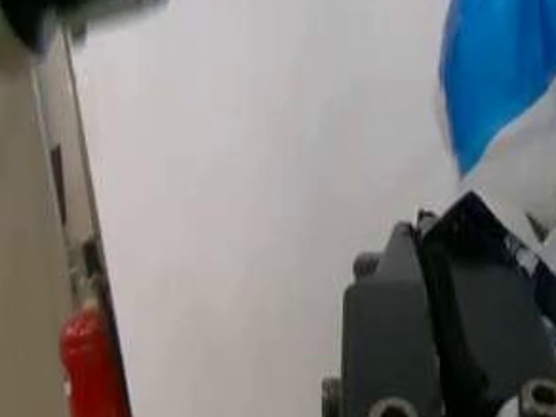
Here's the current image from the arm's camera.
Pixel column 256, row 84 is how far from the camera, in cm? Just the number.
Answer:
61.5
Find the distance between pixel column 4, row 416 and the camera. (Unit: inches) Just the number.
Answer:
75.4
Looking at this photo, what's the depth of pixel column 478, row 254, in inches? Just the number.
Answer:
5.1
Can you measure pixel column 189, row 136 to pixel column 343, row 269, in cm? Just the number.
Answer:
24.7
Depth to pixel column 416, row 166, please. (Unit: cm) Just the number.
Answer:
47.4
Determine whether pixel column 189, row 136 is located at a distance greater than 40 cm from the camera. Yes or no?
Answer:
Yes
